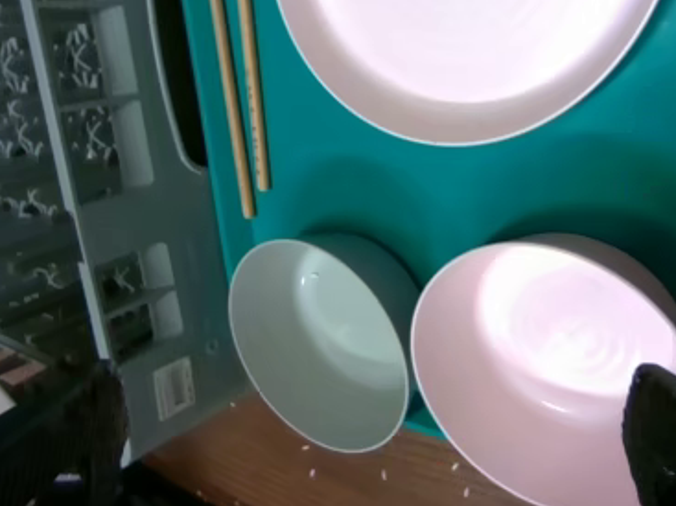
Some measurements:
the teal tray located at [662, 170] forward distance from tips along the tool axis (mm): 146
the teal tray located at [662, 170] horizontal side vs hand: right
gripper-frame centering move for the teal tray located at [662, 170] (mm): right by 115, down by 25
